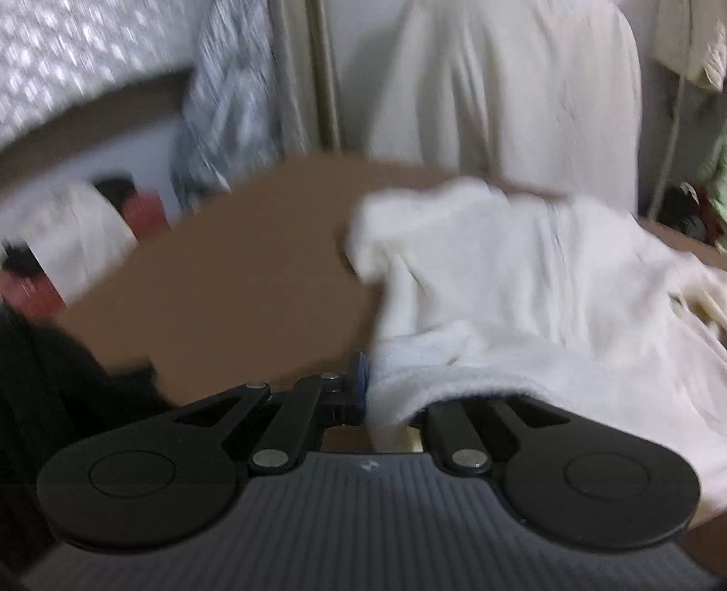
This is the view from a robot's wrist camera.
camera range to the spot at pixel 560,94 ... 0.653 m.
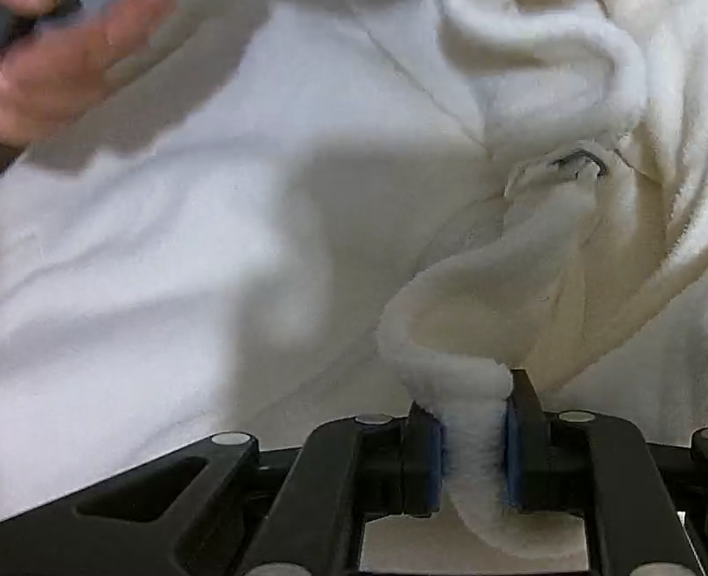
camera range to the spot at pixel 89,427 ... 0.194 m.
